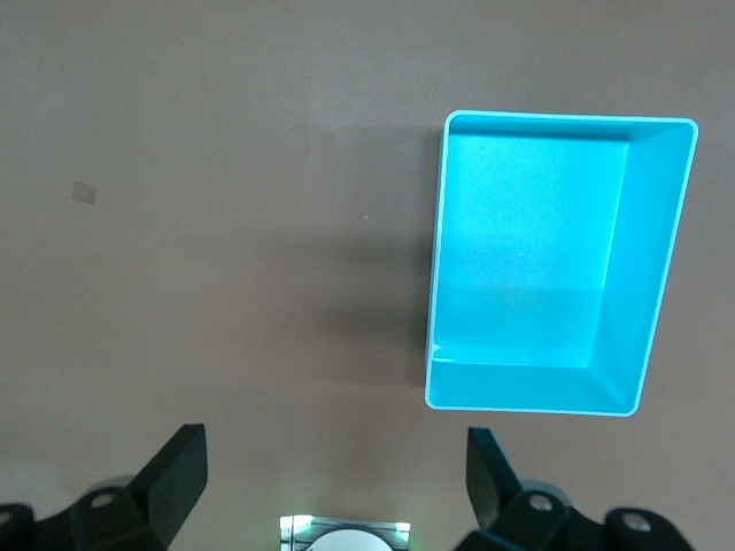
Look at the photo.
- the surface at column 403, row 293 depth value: 57.4 cm.
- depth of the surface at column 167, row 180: 54.4 cm.
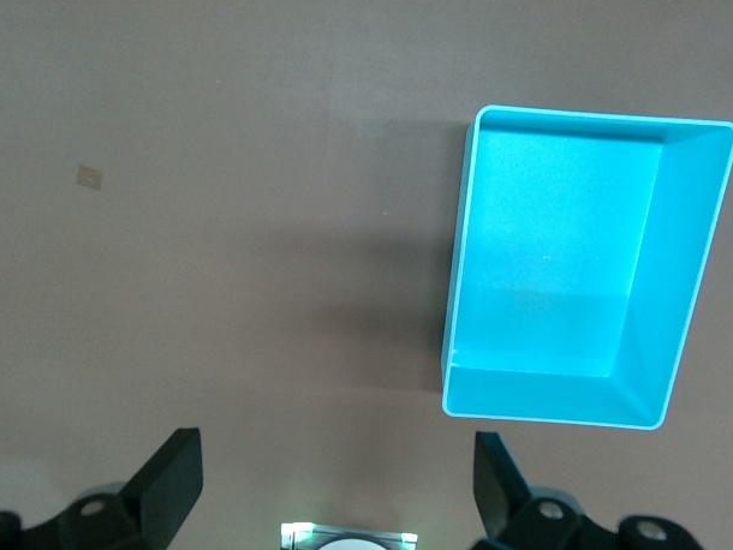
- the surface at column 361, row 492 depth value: 65.5 cm.
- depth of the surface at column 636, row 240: 54.4 cm.
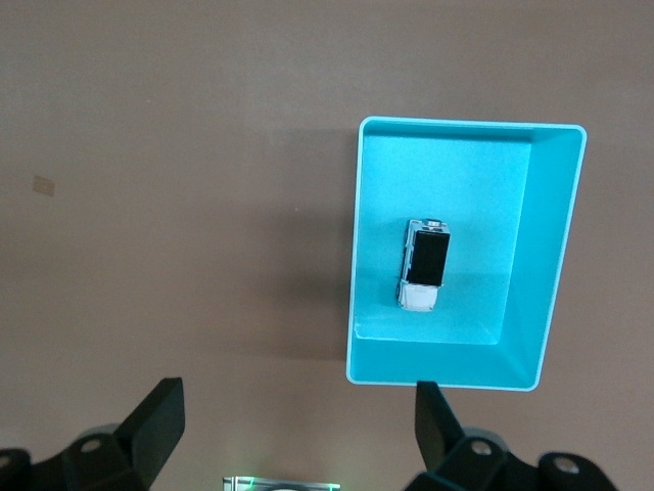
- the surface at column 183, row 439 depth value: 64.6 cm.
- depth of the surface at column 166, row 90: 50.9 cm.
